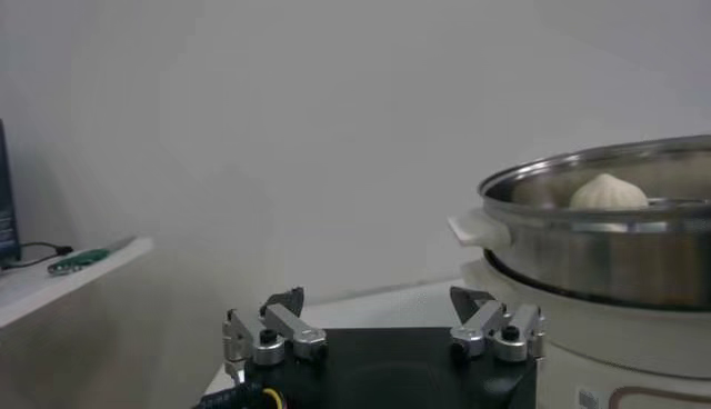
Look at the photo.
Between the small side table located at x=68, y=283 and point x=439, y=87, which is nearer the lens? The small side table located at x=68, y=283.
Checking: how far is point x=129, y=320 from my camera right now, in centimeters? 76.7 cm.
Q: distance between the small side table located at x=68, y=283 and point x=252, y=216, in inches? 12.2 in.
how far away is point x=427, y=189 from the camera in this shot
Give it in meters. 0.673 m.
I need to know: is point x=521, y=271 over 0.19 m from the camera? Yep.
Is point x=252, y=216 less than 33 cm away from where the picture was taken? Nope.
